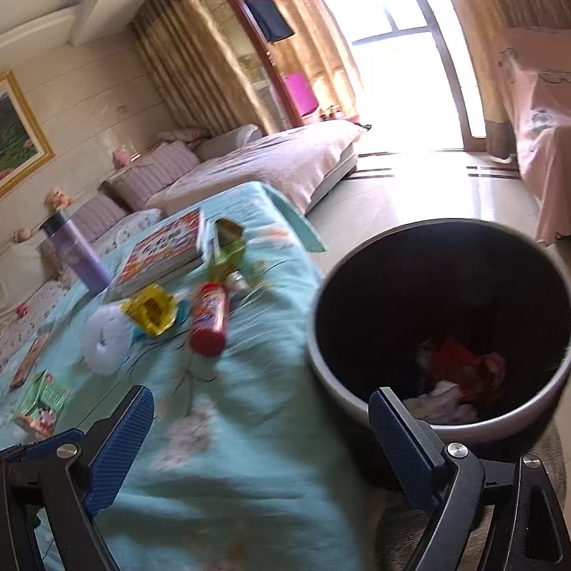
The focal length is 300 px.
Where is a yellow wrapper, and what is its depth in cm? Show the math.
Location: (151, 310)
Endpoints: (137, 293), (171, 327)
Apparent span = √((171 − 137)² + (327 − 293)²) = 48 px
True span ≈ 4.8 cm
Depth = focal length × true span ÷ apparent span = 300 × 4.8 ÷ 48 = 30.0 cm
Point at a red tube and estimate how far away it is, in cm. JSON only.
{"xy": [210, 318], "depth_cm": 24.8}
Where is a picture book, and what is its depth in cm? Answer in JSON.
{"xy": [163, 253], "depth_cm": 43.4}
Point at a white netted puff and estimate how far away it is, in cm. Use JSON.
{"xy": [106, 335], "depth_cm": 28.6}
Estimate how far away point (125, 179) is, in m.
1.86
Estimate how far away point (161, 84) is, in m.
2.05
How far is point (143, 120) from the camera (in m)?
2.15
